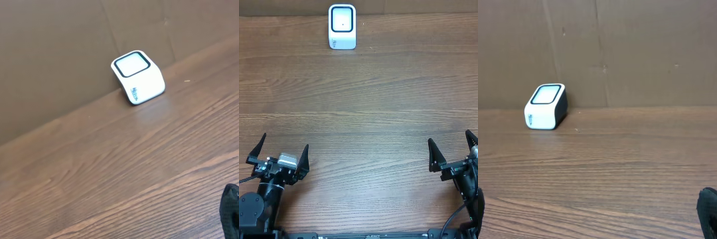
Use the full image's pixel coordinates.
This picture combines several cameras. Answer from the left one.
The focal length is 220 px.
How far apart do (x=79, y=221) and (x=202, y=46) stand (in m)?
0.585

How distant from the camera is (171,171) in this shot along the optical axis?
319mm

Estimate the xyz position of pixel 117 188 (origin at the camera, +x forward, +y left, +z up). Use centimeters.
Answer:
(32.5, 0.4, -10.4)

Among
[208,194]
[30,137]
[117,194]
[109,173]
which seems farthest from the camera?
[30,137]

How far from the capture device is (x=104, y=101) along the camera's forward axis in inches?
23.45

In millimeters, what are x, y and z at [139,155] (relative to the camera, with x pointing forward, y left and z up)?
(369, -32, -61)

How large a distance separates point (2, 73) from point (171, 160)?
1.588 ft

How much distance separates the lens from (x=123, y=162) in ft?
1.205

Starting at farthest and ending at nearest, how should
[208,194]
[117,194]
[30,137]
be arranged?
[30,137]
[117,194]
[208,194]

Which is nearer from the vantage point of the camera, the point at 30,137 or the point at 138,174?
the point at 138,174

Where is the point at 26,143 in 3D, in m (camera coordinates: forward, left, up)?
(0.560, 0.252, -0.066)

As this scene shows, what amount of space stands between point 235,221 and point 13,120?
2.104 feet

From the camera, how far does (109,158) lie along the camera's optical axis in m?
0.389

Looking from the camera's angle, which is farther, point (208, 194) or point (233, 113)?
point (233, 113)

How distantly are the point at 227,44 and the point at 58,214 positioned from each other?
59.8 cm

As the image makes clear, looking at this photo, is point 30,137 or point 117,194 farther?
point 30,137

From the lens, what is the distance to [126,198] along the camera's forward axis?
1.002 feet

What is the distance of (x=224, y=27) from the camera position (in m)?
0.645

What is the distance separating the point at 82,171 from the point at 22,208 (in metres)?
0.123

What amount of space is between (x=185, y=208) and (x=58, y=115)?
47.8 centimetres

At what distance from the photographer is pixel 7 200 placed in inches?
15.31

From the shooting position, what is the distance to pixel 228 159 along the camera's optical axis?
0.993 ft

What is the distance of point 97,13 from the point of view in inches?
21.34
